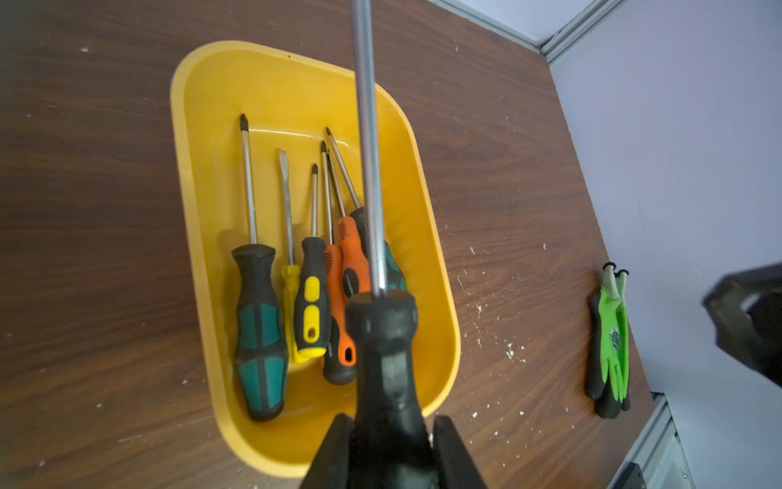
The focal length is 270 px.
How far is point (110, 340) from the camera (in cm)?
16.4
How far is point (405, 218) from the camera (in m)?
0.248
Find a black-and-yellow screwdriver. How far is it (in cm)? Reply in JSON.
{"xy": [313, 304], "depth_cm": 18.7}
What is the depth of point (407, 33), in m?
0.378
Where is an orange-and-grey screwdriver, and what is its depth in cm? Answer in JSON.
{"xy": [340, 350], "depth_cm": 19.9}
